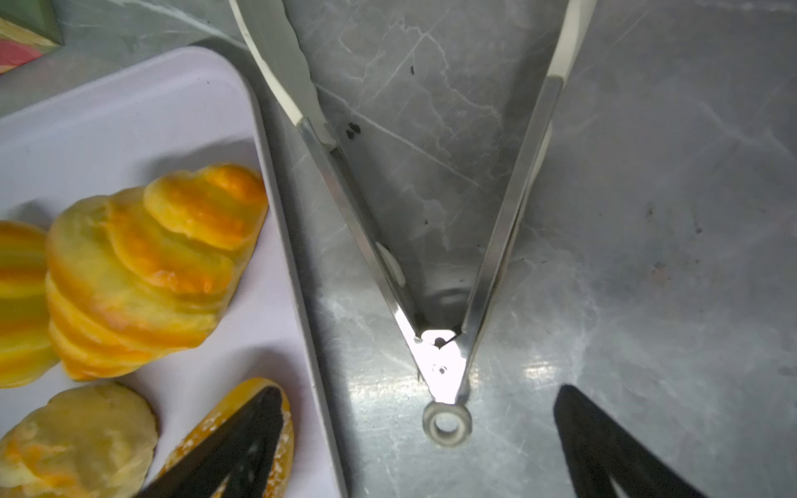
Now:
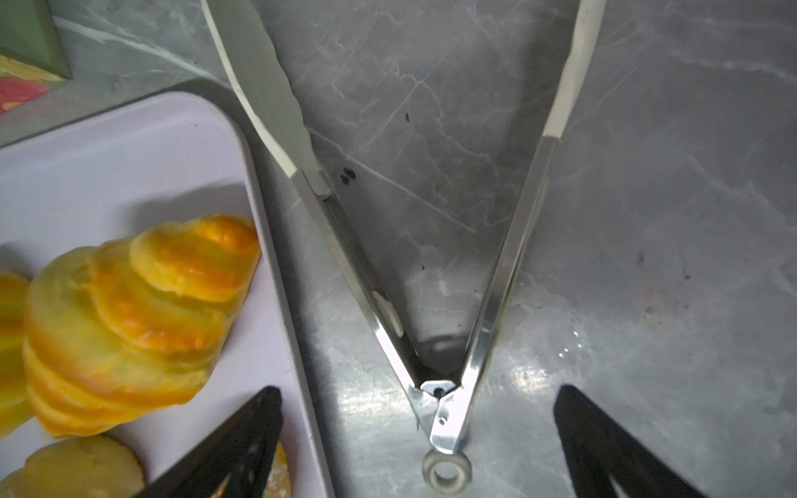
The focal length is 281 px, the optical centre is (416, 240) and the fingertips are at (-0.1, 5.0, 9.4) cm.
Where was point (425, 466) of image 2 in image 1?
[425, 417]
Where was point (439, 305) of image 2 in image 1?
[441, 260]
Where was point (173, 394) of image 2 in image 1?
[183, 335]
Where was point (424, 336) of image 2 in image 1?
[428, 292]
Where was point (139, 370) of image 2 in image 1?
[151, 306]
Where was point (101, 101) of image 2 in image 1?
[120, 62]
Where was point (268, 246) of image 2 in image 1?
[276, 201]
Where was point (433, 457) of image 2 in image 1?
[433, 408]
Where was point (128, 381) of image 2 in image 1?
[140, 316]
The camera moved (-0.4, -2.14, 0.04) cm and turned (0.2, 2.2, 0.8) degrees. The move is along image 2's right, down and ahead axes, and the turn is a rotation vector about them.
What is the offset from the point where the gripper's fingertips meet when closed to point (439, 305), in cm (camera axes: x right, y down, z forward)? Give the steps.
Same point in image 1: (441, 260)
Lens distortion: small
Without the rotation = (441, 260) rotated by (-0.2, -2.2, -0.8) degrees = (430, 261)
Parallax in y = 261 - 305 = -44 px
Pixels from centre = 261 - 240 = 21 px
Depth = (focal length * move down - pixels from centre * move ahead) / parallax = (281 * (-2.14) - 21 * 0.04) / (-44) = (-601.34 - 0.84) / (-44) = -602.18 / (-44) = 13.7 cm
Right of the camera ≈ 1.1 cm
Down from the camera ≈ 3.0 cm
Offset = (right, down, depth) - fingertips = (1.1, 3.0, 13.7) - (-0.1, 5.0, 9.4) = (1.2, -2.0, 4.3) cm
If I closed now, would that point be between the fingertips? no
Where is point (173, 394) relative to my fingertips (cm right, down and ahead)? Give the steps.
Same point in image 1: (183, 335)
Lens distortion: small
Without the rotation = (183, 335) rotated by (-0.2, -2.2, -0.8) degrees = (165, 343)
Parallax in y = 343 - 394 = -51 px
Pixels from centre = 343 - 240 = 103 px
Depth = (focal length * move down - pixels from centre * move ahead) / parallax = (281 * (-2.14) - 103 * 0.04) / (-51) = (-601.34 - 4.12) / (-51) = -605.46 / (-51) = 11.9 cm
Right of the camera ≈ -10.4 cm
Down from the camera ≈ 6.1 cm
Offset = (right, down, depth) - fingertips = (-10.4, 6.1, 11.9) - (-0.1, 5.0, 9.4) = (-10.3, 1.1, 2.5) cm
If I closed now, would that point be between the fingertips? no
